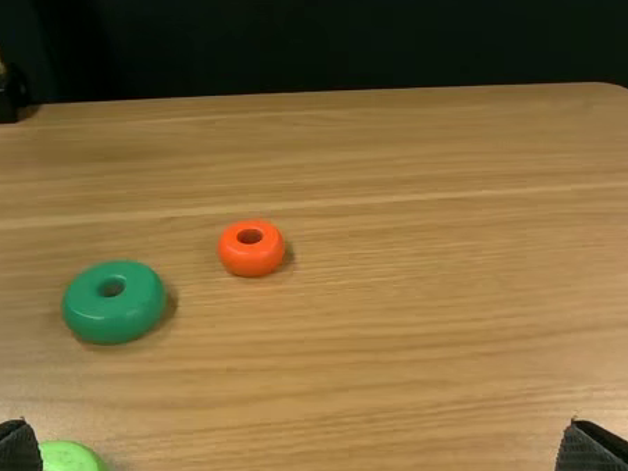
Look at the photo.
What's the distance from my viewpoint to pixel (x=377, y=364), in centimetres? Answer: 29.3cm.
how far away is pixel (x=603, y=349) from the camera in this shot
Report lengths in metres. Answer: 0.307m.
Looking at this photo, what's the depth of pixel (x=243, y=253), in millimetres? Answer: 340mm.
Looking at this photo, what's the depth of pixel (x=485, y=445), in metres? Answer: 0.255m.
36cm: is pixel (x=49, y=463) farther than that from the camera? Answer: No.
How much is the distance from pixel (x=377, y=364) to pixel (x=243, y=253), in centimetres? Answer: 10.9cm.
